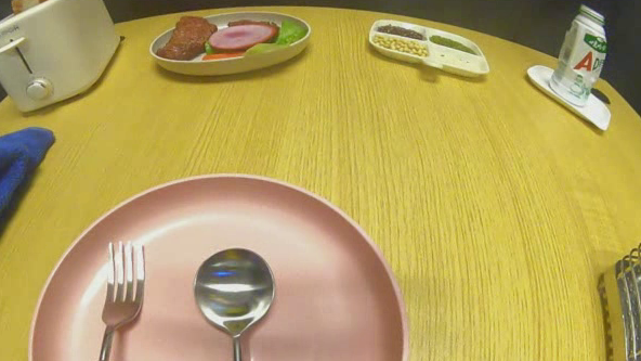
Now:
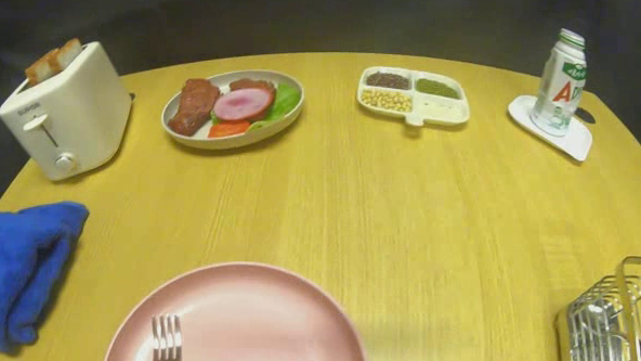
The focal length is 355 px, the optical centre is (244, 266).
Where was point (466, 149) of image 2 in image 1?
[487, 99]
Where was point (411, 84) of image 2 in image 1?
[426, 37]
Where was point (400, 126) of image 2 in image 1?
[415, 70]
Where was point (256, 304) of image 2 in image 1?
[246, 231]
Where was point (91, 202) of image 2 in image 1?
[60, 128]
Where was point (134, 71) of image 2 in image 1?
[128, 18]
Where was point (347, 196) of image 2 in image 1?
[359, 124]
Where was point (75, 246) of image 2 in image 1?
[32, 173]
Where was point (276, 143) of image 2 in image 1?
[277, 73]
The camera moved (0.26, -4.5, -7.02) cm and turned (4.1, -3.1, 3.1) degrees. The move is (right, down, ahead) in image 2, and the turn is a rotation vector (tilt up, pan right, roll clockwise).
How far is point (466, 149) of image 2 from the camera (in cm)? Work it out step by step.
Same point in image 1: (487, 99)
Lens distortion: too large to triangulate
Depth ≈ 36.5 cm
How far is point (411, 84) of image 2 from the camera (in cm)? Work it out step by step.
Same point in image 1: (426, 37)
Lens distortion: too large to triangulate
Depth ≈ 44.7 cm
